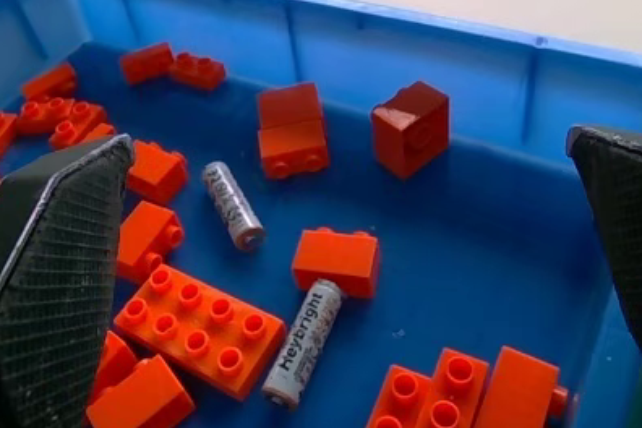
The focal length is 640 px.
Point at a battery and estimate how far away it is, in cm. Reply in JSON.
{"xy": [313, 321], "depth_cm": 21.8}
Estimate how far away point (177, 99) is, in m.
0.33
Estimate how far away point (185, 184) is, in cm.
28.9
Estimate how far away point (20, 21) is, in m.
0.35
